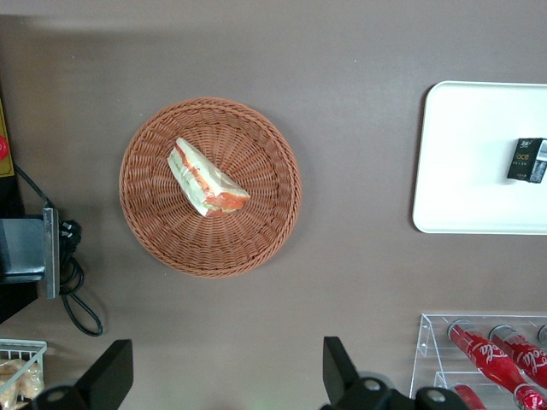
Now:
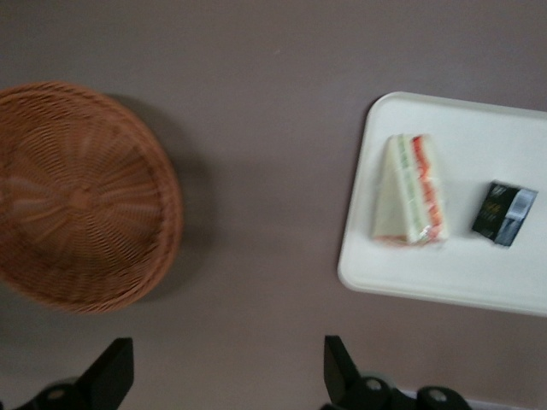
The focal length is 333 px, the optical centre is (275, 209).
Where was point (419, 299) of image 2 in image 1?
[473, 235]
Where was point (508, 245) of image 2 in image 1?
[539, 182]
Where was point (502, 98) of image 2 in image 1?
[519, 78]
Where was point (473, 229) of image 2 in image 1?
[508, 176]
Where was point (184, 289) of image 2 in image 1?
[294, 251]
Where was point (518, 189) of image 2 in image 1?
[541, 139]
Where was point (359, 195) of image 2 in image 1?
[423, 160]
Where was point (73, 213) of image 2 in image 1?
hidden
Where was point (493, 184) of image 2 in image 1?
[520, 140]
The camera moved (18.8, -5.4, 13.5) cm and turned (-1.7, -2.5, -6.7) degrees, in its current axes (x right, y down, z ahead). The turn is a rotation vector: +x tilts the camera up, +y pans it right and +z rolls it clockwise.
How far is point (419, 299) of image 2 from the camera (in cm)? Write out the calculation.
Match in image 1: (473, 235)
Lens distortion: small
Corrected for the turn = (473, 235) rotated by (1.7, 2.5, 6.7) degrees = (489, 250)
Shift in x = 489 − 419 = 70 px
Pixels from centre = 489 − 275 = 214 px
Depth = (focal length × move right − pixels from centre × move ahead) / shift = (333 × 18.8 − 214 × 13.5) / 70 = (6260.4 − 2889) / 70 = 3371.4 / 70 = 48.2 cm
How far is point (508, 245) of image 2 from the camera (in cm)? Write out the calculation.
Match in image 1: (539, 182)
Lens distortion: small
Corrected for the turn = (539, 182) rotated by (1.7, 2.5, 6.7) degrees = (566, 204)
Shift in x = 566 − 508 = 58 px
Pixels from centre = 566 − 275 = 291 px
Depth = (focal length × move right − pixels from centre × move ahead) / shift = (333 × 18.8 − 291 × 13.5) / 58 = (6260.4 − 3928.5) / 58 = 2331.9 / 58 = 40.2 cm
